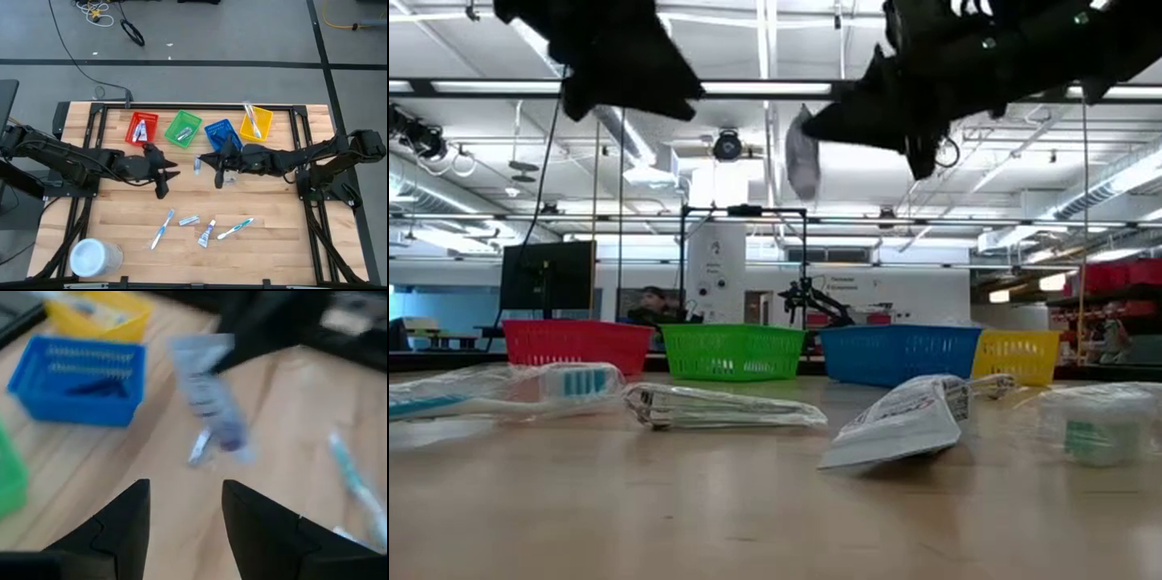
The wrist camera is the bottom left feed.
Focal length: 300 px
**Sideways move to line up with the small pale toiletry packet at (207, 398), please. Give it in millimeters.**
Close to 16 mm right.

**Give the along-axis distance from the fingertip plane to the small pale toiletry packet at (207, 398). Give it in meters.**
0.07 m along the approach axis.

